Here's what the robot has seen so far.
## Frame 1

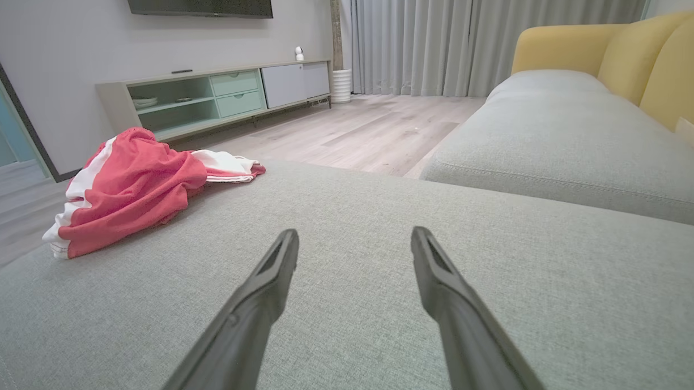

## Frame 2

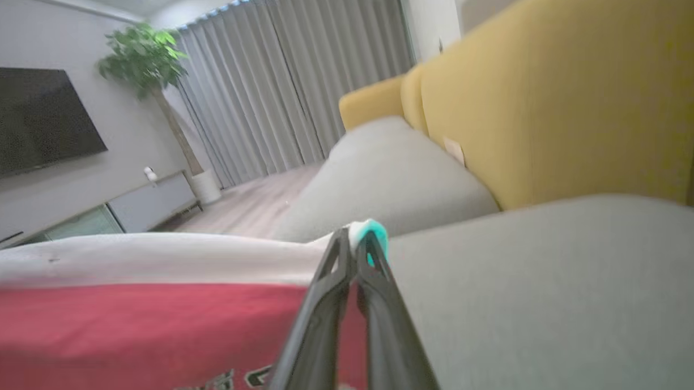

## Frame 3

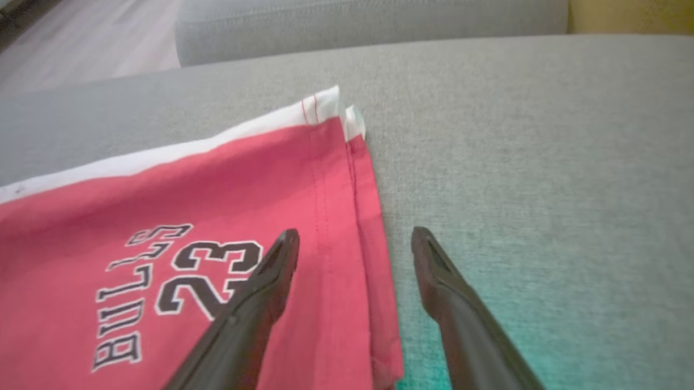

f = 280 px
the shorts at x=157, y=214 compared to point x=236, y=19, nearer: the shorts at x=157, y=214
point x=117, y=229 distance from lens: 144 millimetres
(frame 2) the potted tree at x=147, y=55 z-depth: 2938 millimetres
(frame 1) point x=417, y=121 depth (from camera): 2477 millimetres
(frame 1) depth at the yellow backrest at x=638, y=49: 1207 millimetres
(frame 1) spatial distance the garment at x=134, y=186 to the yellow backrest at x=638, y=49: 1913 millimetres
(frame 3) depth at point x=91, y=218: 140 millimetres
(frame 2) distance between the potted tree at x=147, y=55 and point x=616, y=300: 3883 millimetres
